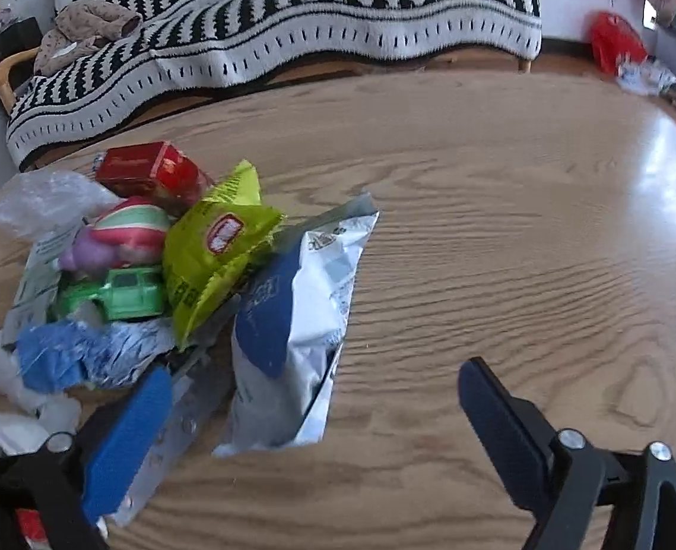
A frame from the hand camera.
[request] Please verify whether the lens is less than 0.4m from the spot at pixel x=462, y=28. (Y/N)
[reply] N.
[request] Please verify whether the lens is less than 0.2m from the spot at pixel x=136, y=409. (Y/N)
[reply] Y.
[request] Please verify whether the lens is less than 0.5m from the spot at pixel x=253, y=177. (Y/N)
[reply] Y.
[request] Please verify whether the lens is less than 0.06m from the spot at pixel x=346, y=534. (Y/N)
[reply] N.
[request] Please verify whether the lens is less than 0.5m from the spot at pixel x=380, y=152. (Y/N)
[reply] Y.
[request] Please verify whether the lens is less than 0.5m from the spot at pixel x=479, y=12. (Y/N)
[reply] N.
